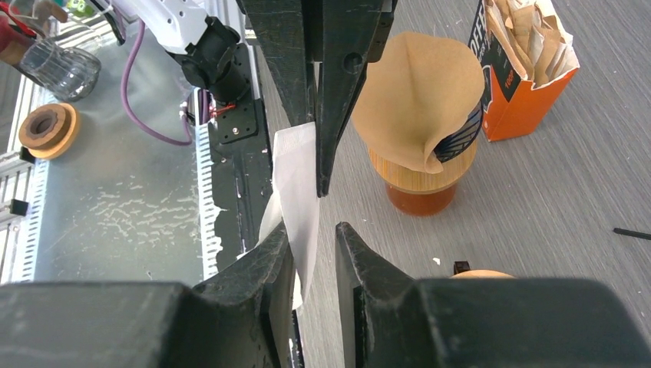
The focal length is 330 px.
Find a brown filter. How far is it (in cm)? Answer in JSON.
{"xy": [424, 88], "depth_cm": 28.5}
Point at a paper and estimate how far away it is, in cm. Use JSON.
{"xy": [292, 160], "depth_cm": 14.2}
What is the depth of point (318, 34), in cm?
13.4
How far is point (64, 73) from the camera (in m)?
0.65
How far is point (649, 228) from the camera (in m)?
0.36
